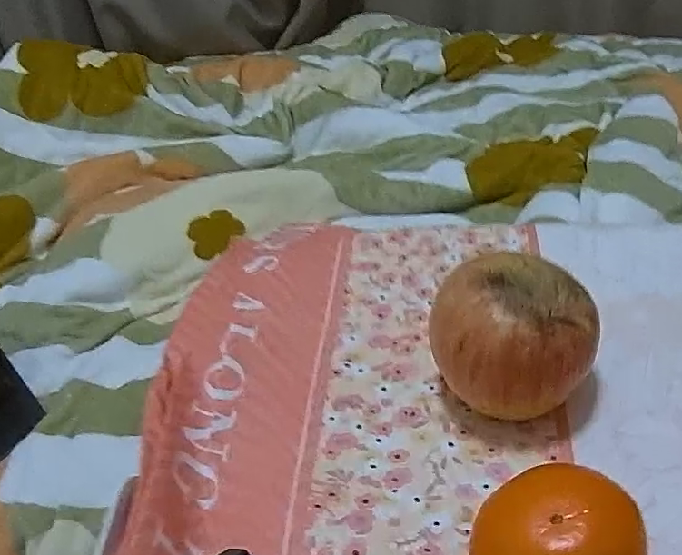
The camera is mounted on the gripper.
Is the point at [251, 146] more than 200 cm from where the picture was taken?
no
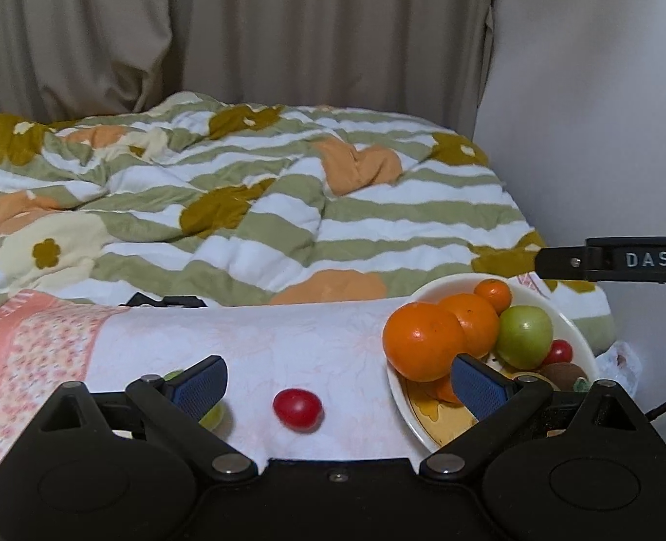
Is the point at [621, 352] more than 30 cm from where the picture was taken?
yes
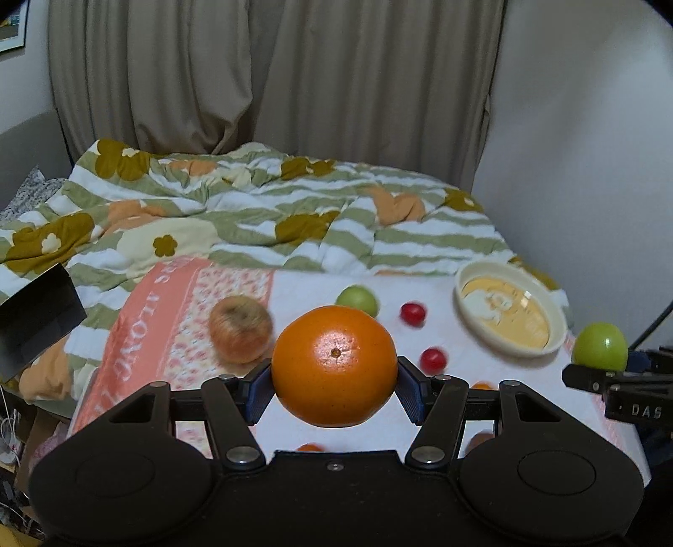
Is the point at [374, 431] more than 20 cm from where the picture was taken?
yes
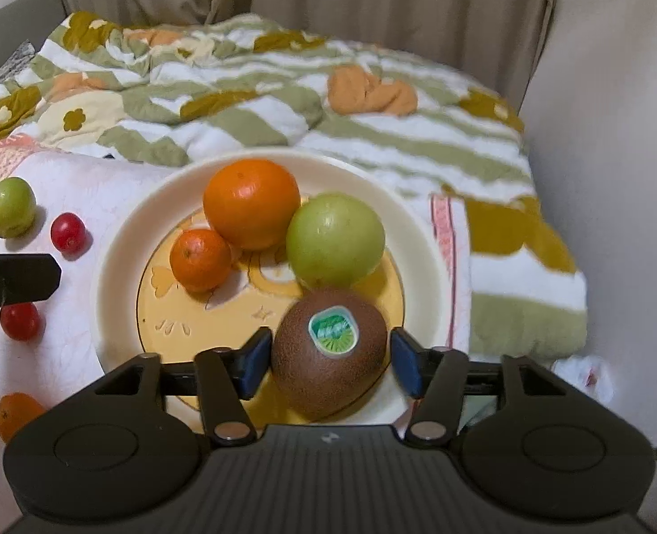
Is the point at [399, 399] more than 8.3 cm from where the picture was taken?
yes
